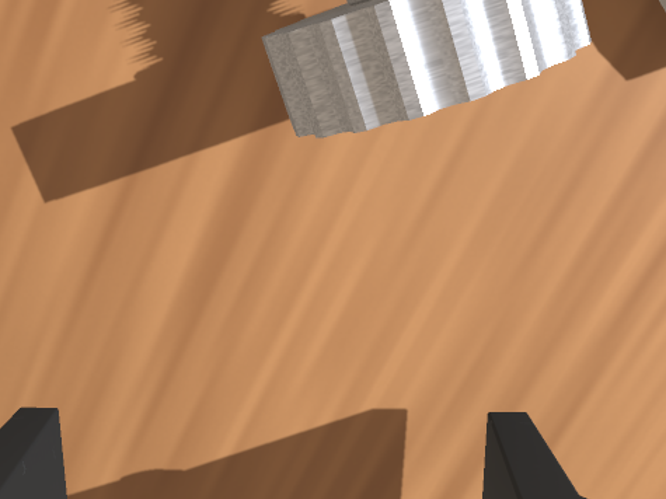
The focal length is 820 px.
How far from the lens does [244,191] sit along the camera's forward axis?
0.424 feet

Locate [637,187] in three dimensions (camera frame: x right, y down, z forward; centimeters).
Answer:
(4.7, -1.0, 12.8)

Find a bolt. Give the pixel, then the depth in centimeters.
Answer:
[425, 25], 8.5 centimeters

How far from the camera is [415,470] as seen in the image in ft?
0.47

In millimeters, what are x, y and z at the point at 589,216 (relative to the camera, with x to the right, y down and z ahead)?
(40, -5, 129)

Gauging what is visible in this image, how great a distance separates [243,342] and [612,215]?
0.206 feet

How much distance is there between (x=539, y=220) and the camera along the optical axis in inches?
5.11

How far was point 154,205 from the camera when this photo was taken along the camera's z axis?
0.13 metres

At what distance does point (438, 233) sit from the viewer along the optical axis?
0.13 metres

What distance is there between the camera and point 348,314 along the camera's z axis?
136 millimetres

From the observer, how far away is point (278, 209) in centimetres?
13.0

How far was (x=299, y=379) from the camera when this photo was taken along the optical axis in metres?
0.14
